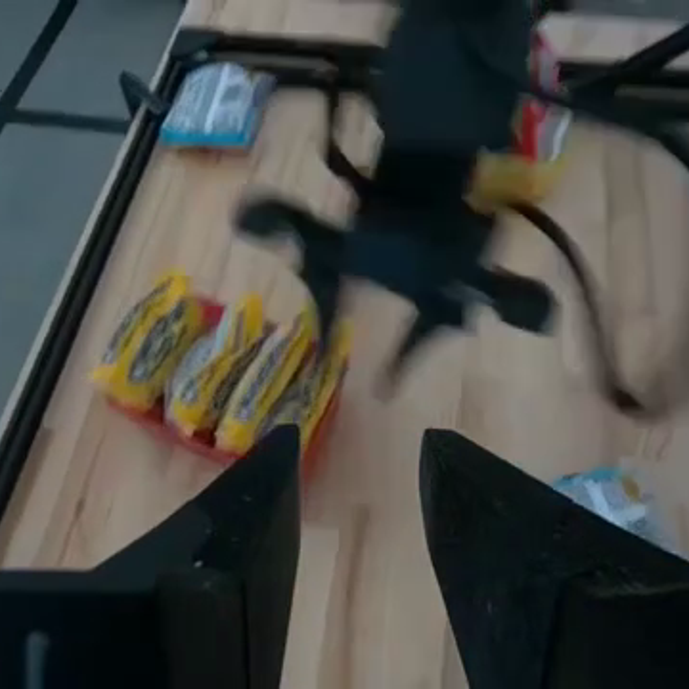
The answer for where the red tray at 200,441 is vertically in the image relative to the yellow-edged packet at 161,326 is down.
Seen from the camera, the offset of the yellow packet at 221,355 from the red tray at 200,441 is 0.021 m right, 0.071 m up and 0.022 m back.
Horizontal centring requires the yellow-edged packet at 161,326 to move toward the right.
